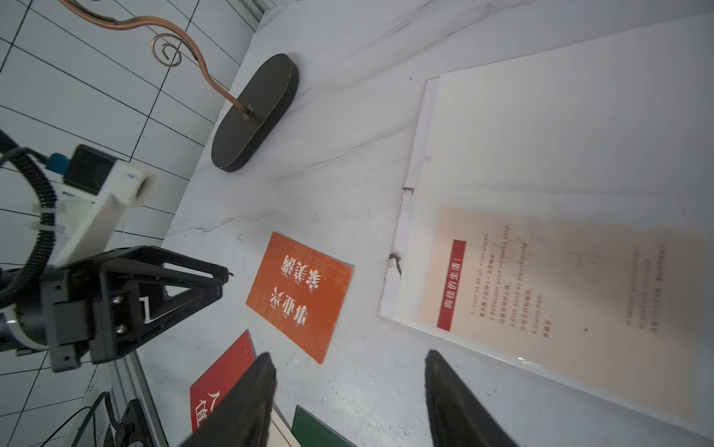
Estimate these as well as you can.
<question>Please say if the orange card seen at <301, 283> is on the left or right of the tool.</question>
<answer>Pretty sure it's left.</answer>
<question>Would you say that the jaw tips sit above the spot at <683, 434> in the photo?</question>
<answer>Yes.</answer>
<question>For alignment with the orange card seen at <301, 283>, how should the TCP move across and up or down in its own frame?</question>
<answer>Shift 57 mm to the left and 108 mm down.</answer>
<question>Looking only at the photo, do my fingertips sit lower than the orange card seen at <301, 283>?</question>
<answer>Yes.</answer>
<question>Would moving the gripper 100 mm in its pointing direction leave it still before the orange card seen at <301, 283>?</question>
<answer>Yes.</answer>
